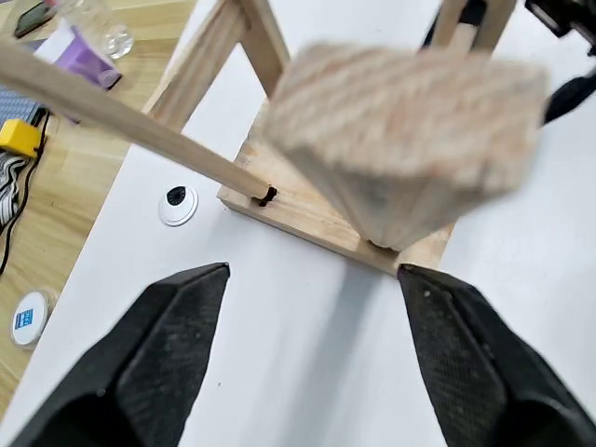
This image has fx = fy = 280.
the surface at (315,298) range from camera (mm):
272
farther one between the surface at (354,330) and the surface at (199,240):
surface at (199,240)
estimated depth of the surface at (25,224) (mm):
479
